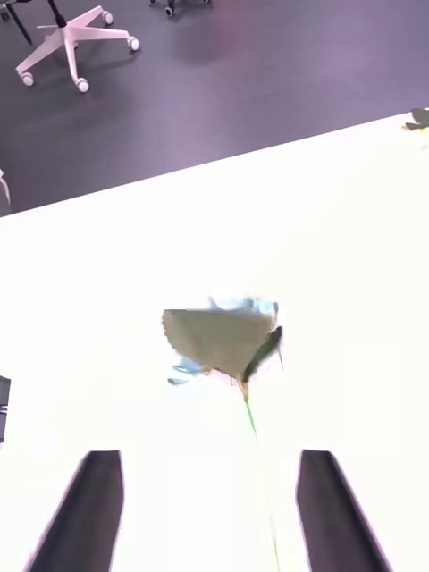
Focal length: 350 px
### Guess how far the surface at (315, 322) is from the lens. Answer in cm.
35.5 cm

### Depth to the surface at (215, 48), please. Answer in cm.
192.2 cm

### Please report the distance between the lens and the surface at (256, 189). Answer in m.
0.453 m

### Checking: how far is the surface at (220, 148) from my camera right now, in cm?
157.6 cm

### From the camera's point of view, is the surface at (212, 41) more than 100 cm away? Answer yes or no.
Yes

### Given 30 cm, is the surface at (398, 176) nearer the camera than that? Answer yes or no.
No

